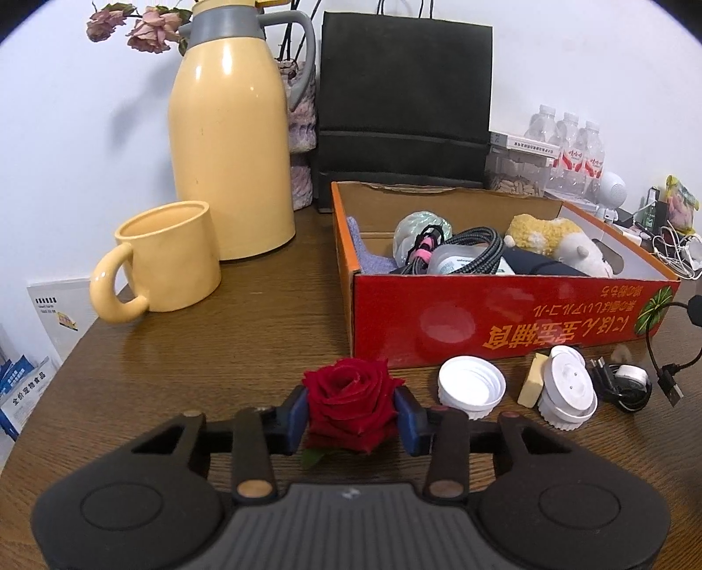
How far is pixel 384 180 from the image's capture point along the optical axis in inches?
18.02

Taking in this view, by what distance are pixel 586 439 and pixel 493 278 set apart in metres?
0.120

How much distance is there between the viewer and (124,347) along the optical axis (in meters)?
0.223

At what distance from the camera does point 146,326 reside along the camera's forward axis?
0.809 ft

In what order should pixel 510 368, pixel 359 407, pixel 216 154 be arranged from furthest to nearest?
pixel 216 154
pixel 510 368
pixel 359 407

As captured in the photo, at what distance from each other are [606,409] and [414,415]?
172 mm

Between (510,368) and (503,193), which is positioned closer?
(510,368)

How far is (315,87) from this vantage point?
39.5 centimetres

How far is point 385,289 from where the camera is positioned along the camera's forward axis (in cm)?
17.0

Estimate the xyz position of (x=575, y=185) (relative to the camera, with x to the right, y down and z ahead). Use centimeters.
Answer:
(44.9, -26.2, 50.0)

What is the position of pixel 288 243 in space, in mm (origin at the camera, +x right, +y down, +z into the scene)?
(-75, -89, 382)

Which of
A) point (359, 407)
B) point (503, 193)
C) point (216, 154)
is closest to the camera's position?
point (359, 407)

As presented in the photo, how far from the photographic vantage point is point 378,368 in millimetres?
149

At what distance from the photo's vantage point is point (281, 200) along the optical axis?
349 millimetres

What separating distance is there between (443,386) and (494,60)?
60.4 centimetres

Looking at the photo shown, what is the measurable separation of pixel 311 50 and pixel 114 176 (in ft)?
1.756

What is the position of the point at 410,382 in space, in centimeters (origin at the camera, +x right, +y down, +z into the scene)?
(3.7, 4.1, 20.0)

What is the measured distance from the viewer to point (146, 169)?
51.6 centimetres

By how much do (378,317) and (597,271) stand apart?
0.820 feet

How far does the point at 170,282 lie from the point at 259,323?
0.090 m

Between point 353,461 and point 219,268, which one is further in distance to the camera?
point 219,268

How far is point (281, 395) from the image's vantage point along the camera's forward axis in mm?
193

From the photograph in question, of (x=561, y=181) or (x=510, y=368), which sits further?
(x=561, y=181)
